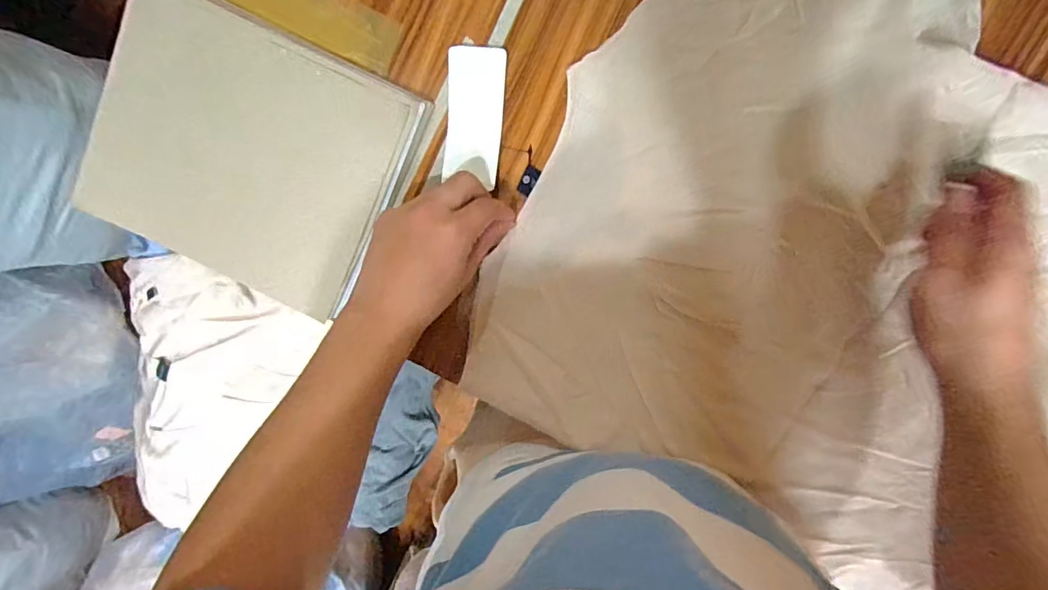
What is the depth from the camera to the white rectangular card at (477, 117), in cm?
42.5
